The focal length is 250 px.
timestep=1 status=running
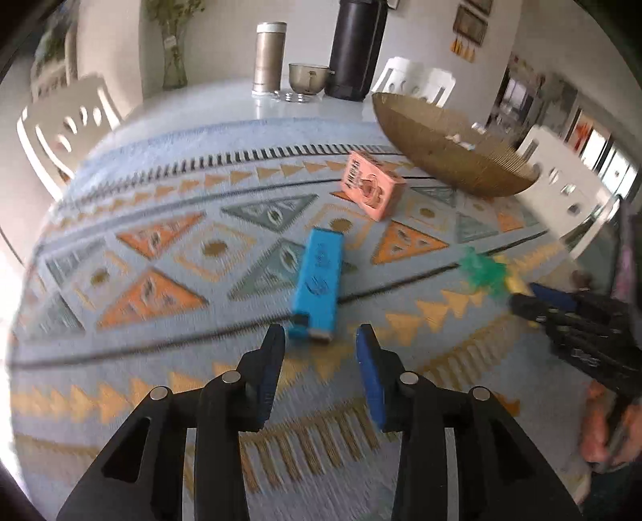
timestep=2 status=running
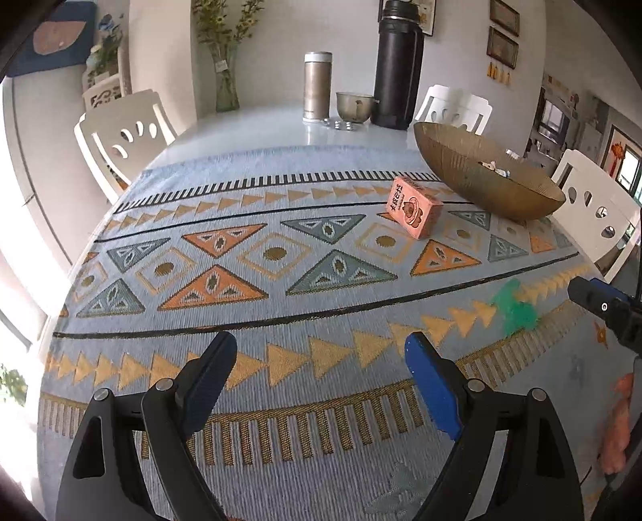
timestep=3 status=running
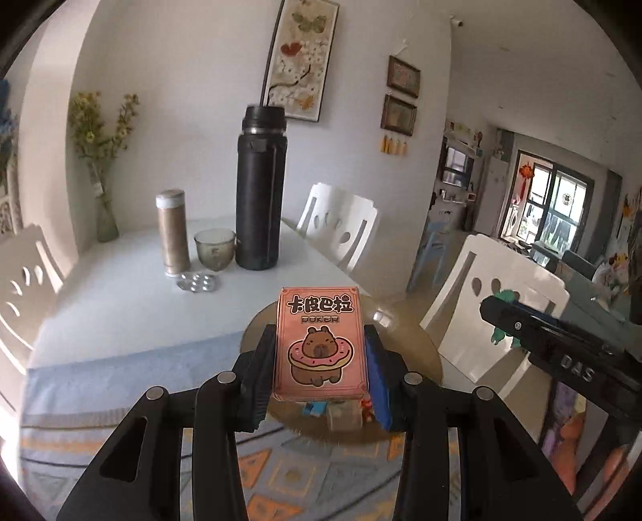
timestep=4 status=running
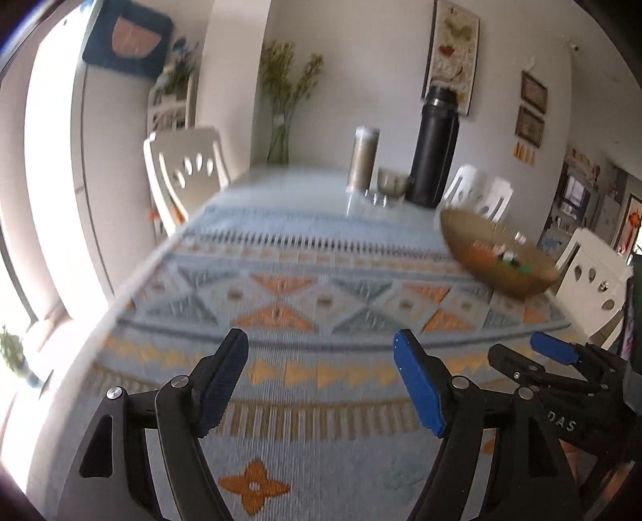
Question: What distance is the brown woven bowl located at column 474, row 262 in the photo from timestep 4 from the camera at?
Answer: 30.7 centimetres.

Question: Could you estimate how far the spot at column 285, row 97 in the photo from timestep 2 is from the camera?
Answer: 78.8 centimetres.

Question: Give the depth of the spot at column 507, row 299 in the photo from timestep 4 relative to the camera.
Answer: 31.9 centimetres.

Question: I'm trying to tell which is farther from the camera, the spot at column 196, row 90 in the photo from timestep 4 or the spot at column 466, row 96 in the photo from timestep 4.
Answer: The spot at column 466, row 96 in the photo from timestep 4.

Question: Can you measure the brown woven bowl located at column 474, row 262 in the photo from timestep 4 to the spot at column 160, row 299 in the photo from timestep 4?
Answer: 40.9 centimetres.

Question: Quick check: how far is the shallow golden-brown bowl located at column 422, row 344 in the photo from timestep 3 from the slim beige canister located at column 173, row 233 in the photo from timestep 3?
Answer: 53.0 centimetres.

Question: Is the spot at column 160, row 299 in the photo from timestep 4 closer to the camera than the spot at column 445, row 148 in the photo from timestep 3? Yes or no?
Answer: Yes.

